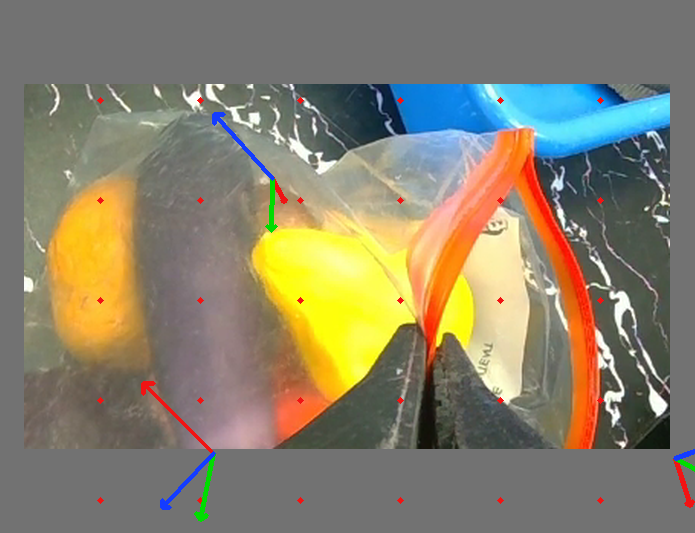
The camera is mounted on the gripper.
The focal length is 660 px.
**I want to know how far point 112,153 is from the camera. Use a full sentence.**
As far as I can tell, point 112,153 is 351 millimeters from the camera.

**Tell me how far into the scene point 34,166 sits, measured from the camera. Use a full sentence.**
The depth at point 34,166 is 344 millimeters.

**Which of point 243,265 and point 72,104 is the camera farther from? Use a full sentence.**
Given point 243,265 and point 72,104, the farther one from the lens is point 72,104.

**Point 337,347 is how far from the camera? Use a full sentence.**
As far as I can tell, point 337,347 is 246 millimeters from the camera.

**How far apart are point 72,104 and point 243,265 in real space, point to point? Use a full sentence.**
From point 72,104 to point 243,265 it is 165 millimeters.

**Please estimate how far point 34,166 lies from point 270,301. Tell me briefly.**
Straight-line distance, point 34,166 to point 270,301: 164 millimeters.

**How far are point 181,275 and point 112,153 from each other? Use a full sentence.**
The distance separating point 181,275 and point 112,153 is roughly 128 millimeters.

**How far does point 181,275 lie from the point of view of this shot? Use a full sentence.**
Point 181,275 has a depth from the camera of 253 millimeters.

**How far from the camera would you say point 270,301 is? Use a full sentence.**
In this image, the depth of point 270,301 is roughly 255 millimeters.

